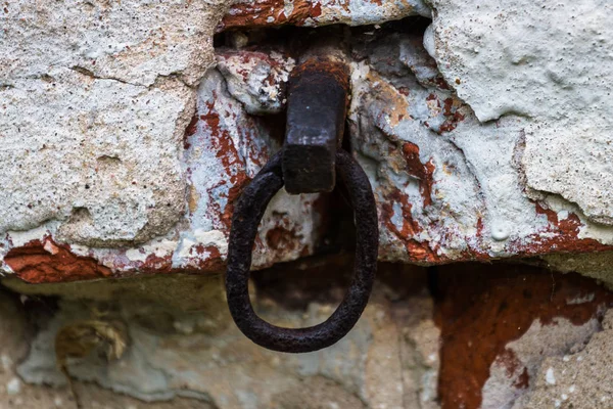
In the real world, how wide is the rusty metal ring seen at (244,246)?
4.6 centimetres

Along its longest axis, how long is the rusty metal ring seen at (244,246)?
6.5 centimetres

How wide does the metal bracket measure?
1.7 centimetres

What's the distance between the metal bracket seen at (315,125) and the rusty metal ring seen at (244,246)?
4.3 centimetres

